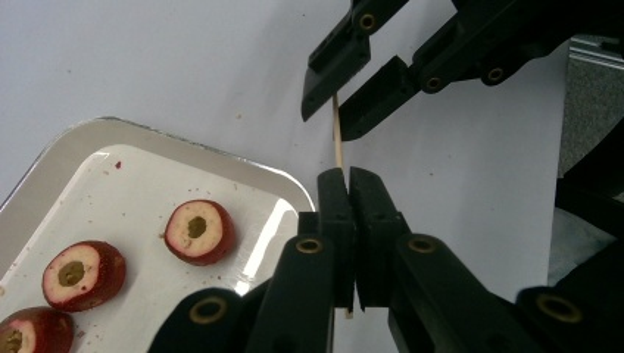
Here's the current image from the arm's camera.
**whats closer to the camera the wooden skewer near x=339, y=136 or the surface at x=339, y=287
Answer in a sentence.**
The surface at x=339, y=287 is in front.

**whats closer to the camera the surface at x=403, y=80 or the surface at x=165, y=249
Answer in a sentence.**
The surface at x=403, y=80 is in front.

**Work out how far the wooden skewer near x=339, y=136 is from the surface at x=339, y=287. Answer in a sentence.**
They're about 3.3 in apart.

**Less than 4 in between the lens and the surface at x=286, y=183? Answer yes or no.**
no

**Looking at this photo, what's the depth of the surface at x=420, y=219? Answer in a sentence.**
The camera is 6.6 in from the surface at x=420, y=219.

**What's the camera depth reading for the surface at x=221, y=275? Tell me briefly.**
About 6.1 in.

